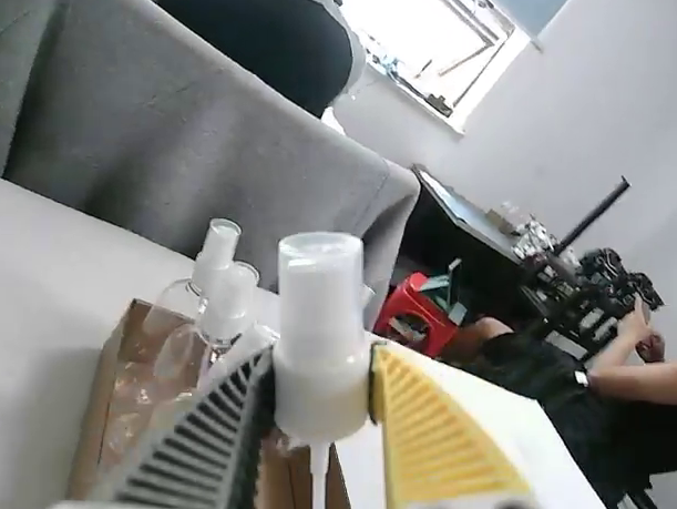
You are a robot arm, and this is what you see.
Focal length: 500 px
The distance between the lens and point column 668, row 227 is 8 feet.
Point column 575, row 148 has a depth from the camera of 8 feet.
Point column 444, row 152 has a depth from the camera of 8 feet.
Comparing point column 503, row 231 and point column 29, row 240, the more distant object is point column 503, row 231.
